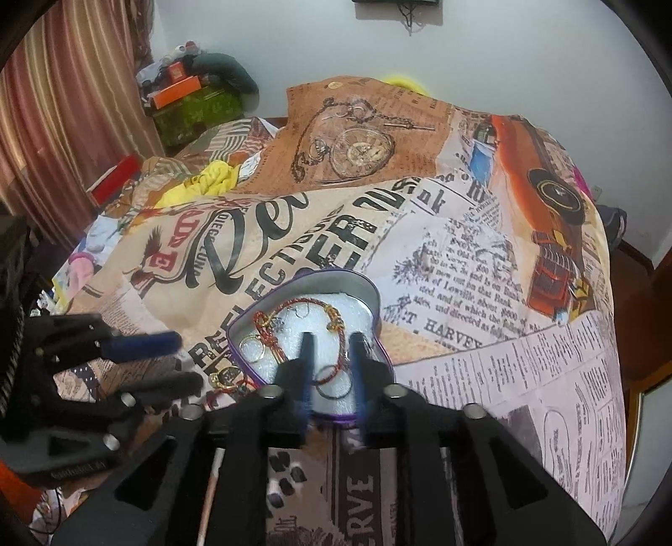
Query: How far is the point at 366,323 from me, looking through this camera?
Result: Roughly 16.6cm
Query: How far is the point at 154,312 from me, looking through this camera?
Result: Roughly 20.8cm
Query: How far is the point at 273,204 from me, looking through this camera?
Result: Roughly 29.6cm
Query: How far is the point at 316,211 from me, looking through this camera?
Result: Roughly 29.5cm
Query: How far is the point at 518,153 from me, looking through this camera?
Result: Roughly 41.9cm
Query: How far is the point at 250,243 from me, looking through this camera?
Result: Roughly 26.7cm
